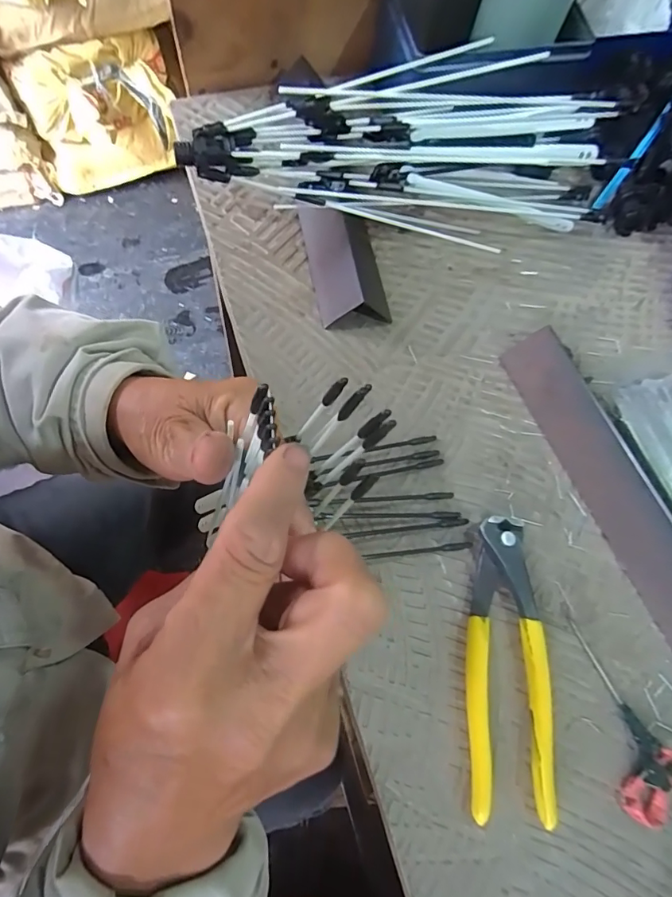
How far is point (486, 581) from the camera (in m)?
0.265
